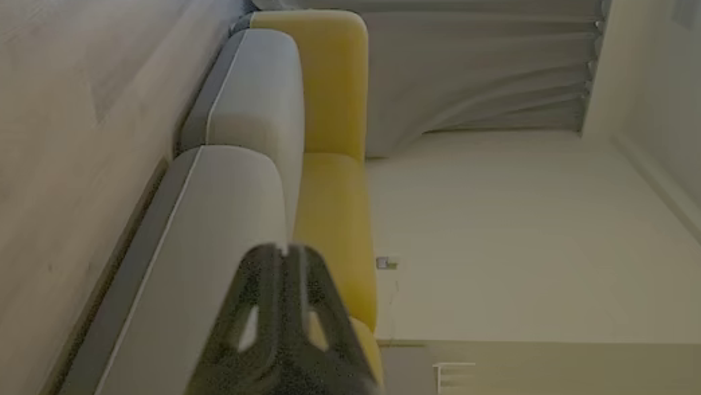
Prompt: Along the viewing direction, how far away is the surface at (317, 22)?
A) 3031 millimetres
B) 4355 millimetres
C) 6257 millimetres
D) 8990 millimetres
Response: A

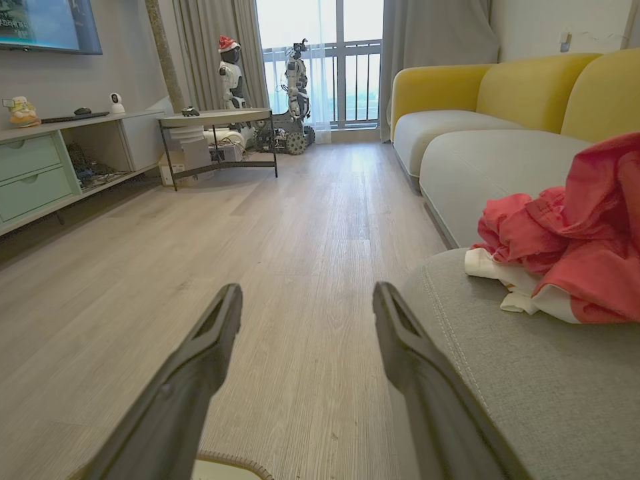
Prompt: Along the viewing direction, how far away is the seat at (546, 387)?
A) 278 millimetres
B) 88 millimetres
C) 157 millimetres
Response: A

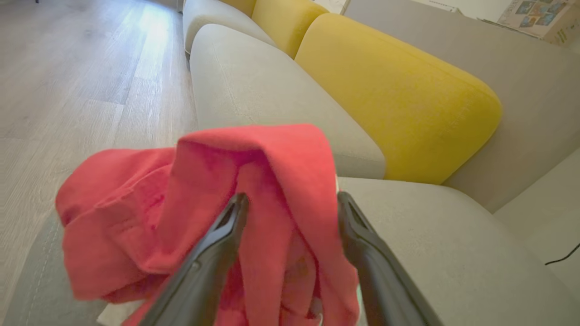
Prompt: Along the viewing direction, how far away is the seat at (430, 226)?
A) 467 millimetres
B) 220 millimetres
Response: A

